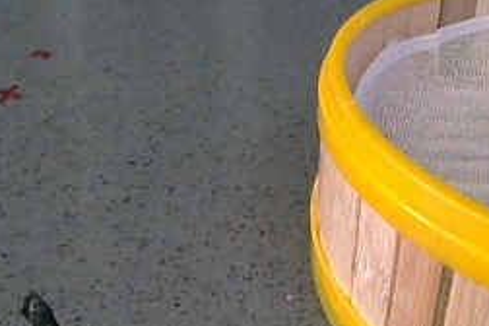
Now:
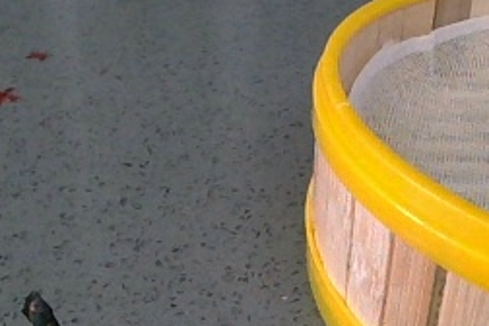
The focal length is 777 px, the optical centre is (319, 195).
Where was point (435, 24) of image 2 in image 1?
[441, 22]
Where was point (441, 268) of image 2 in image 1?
[448, 268]
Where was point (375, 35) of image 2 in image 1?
[380, 34]
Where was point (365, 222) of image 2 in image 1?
[371, 221]
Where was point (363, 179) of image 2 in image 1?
[369, 178]
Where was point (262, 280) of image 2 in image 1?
[267, 279]
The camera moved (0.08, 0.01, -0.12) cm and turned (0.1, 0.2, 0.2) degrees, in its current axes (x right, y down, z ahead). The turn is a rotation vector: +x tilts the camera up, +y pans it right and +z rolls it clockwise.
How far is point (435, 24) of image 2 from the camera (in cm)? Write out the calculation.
In image 1: (441, 22)
Lens distortion: small
Without the rotation = (441, 22) rotated by (-0.1, -0.2, -0.2) degrees = (438, 23)
Parallax in x = 438 - 435 = 3 px, too small to triangulate
Estimated depth ≈ 30.8 cm
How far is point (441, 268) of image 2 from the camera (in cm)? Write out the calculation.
In image 1: (448, 268)
Lens distortion: small
Without the rotation = (448, 268) rotated by (-0.1, -0.2, -0.2) degrees = (445, 269)
Parallax in x = 445 - 441 = 4 px, too small to triangulate
Estimated depth ≈ 17.3 cm
